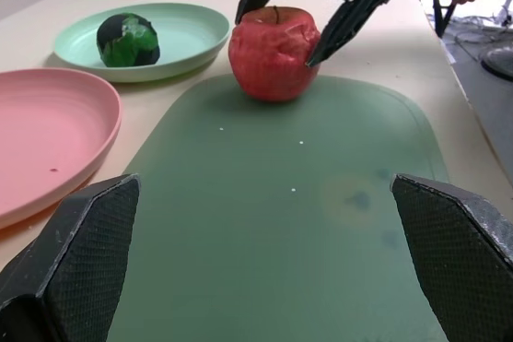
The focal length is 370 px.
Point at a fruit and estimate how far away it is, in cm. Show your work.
Pixel: (126, 36)
Endpoints: (96, 42), (156, 38)
Size in pixels = sqrt((156 - 96)**2 + (42 - 38)**2) = 60 px
Real size ~ 5.6 cm
Depth = focal length * real size / size in pixels = 370 * 5.6 / 60 = 34.5 cm
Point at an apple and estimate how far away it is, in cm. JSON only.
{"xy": [273, 41], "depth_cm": 26.2}
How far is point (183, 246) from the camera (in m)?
0.199
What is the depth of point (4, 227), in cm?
20.6
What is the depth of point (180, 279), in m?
0.182
